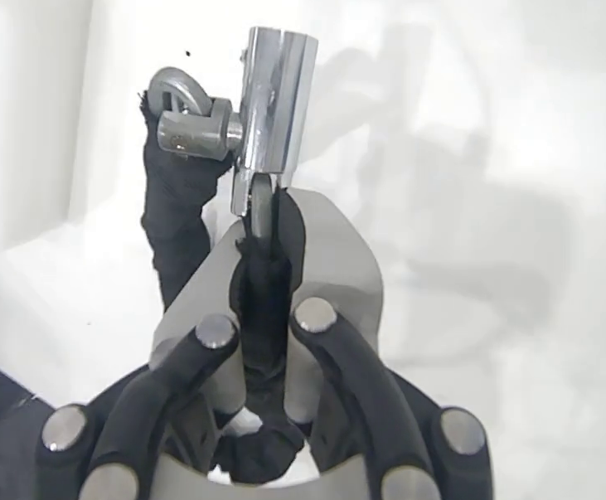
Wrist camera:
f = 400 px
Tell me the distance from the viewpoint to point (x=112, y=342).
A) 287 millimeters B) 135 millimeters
A)
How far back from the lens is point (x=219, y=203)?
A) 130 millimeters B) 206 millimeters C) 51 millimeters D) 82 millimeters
B)
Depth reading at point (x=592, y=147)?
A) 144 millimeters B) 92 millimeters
A)
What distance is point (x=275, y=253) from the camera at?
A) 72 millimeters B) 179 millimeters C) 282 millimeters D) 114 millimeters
D)
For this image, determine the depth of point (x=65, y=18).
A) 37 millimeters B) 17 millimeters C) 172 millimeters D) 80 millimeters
C)
